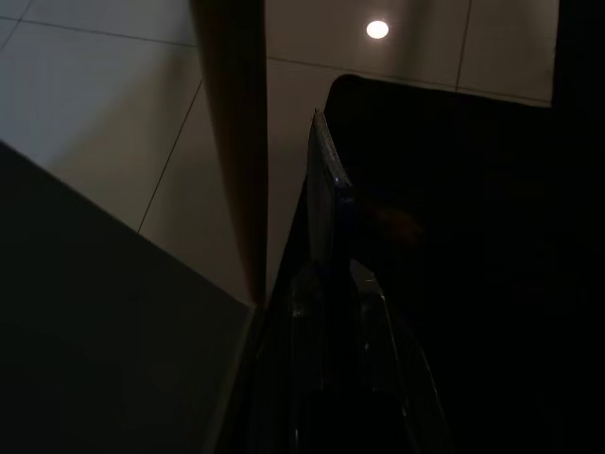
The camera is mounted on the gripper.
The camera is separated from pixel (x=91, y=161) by 0.81 m.
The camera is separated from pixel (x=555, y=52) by 0.85 m.
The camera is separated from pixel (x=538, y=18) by 0.90 m.
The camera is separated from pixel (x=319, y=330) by 0.07 m.
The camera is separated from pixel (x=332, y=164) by 0.08 m.
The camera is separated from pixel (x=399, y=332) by 0.07 m.
